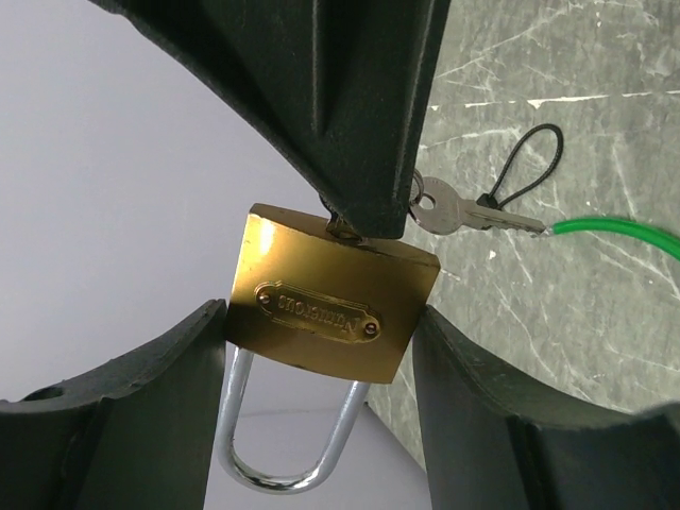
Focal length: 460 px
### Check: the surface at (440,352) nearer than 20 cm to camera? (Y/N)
Y

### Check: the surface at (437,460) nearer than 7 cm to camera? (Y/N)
N

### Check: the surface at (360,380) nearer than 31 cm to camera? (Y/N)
Y

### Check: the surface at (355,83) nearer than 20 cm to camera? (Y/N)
Y

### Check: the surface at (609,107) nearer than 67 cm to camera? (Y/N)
Y

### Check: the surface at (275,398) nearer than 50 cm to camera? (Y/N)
N

